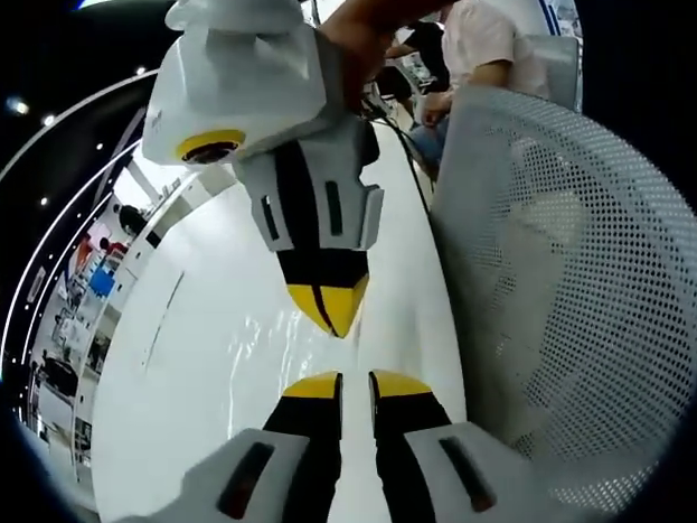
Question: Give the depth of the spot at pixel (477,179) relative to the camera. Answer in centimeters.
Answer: 17.3 centimeters

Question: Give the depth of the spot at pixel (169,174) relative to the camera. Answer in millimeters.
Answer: 4003 millimeters

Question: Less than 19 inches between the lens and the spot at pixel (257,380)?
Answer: yes

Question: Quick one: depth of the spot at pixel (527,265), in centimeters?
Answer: 12.1 centimeters

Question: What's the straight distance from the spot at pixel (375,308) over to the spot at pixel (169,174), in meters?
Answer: 5.953 meters

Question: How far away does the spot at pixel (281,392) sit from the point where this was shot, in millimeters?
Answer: 206 millimeters

